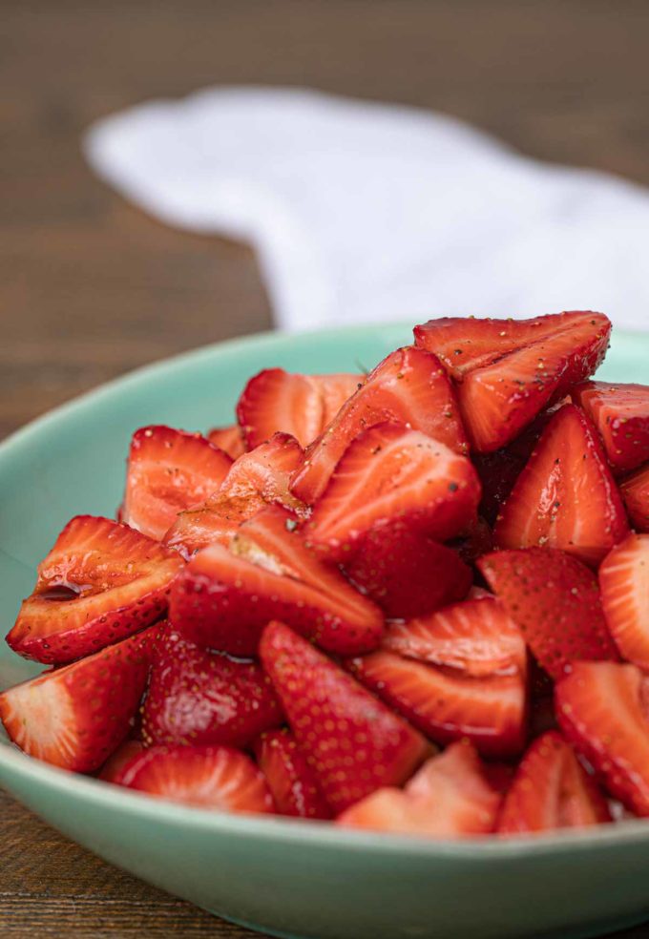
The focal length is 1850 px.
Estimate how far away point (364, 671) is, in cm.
31.4
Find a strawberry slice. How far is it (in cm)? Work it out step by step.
Position in the image: (269, 592)
Endpoints: (177, 580), (380, 613)
Apparent span = √((380 − 177)² + (613 − 580)²) = 206 px
True span ≈ 3.5 cm
Distance from the camera = focal length × true span ÷ apparent span = 1850 × 3.5 ÷ 206 = 31.4 cm
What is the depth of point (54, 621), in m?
0.356
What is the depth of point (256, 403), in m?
0.401
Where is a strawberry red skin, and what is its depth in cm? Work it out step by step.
Position in the image: (338, 721)
Endpoints: (263, 632), (391, 784)
Apparent span = √((391 − 263)² + (784 − 632)²) = 199 px
True span ≈ 3.3 cm
Distance from the camera = focal length × true span ÷ apparent span = 1850 × 3.3 ÷ 199 = 30.7 cm
